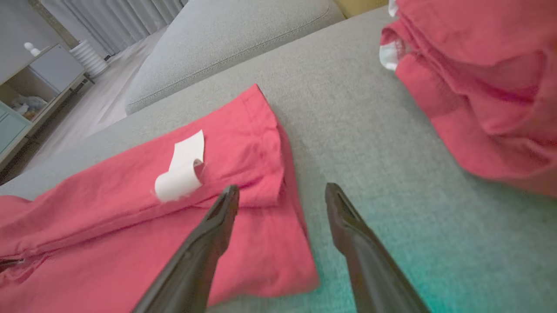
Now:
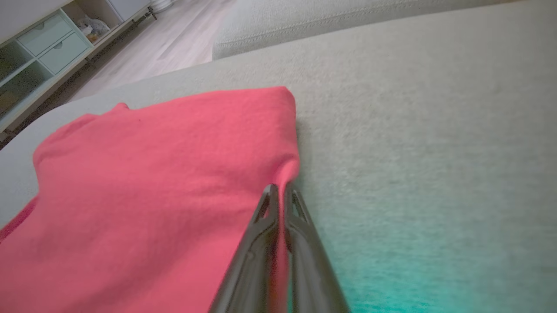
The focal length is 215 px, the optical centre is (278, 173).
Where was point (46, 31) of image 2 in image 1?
out of view
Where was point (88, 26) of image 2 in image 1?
[24, 104]
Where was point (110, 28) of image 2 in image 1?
[48, 102]
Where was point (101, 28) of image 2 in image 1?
[38, 104]
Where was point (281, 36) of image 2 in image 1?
[176, 88]
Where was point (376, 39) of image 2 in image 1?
[209, 87]
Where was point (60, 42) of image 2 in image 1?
out of view
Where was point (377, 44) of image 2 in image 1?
[207, 91]
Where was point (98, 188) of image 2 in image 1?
out of view
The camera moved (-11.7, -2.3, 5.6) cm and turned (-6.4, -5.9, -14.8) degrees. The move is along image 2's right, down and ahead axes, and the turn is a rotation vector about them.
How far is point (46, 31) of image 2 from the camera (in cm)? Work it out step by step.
Same point in image 1: out of view, so can't triangulate
Estimated depth: about 143.6 cm
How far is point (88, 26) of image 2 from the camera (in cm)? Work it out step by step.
Same point in image 1: (24, 104)
Lens distortion: too large to triangulate
Estimated depth: about 185.4 cm
